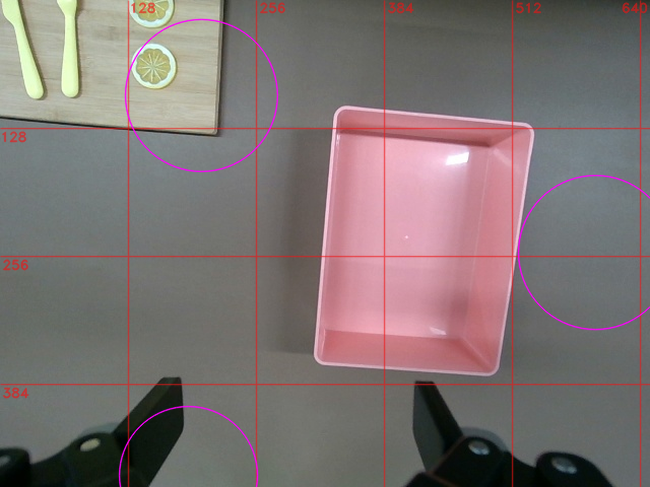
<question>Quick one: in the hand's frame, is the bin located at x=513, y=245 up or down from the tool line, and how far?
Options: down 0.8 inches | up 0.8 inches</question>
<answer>up 0.8 inches</answer>
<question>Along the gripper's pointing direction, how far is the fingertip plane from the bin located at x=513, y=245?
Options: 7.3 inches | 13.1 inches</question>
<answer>13.1 inches</answer>
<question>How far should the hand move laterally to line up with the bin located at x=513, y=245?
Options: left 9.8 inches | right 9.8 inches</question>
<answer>right 9.8 inches</answer>
